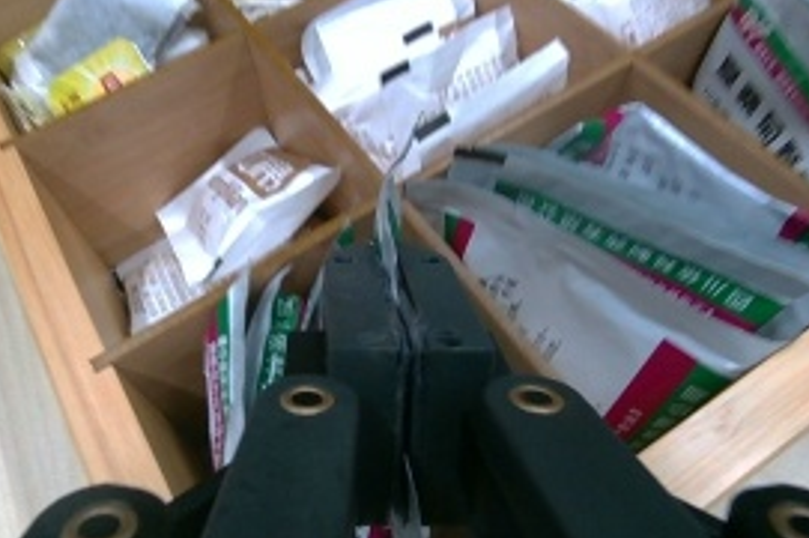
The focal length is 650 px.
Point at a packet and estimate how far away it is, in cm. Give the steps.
Location: (240, 213)
Edge pixels: (180, 261), (300, 158)
Apparent size = √((300 − 180)² + (261 − 158)²) = 158 px
Actual size ≈ 4.2 cm
Distance = focal length × actual size / apparent size = 650 × 4.2 / 158 = 17.3 cm
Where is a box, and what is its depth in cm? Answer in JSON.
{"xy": [76, 180], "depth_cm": 18.0}
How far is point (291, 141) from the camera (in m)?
0.190
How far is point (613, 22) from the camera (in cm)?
18.7
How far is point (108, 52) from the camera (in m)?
0.192
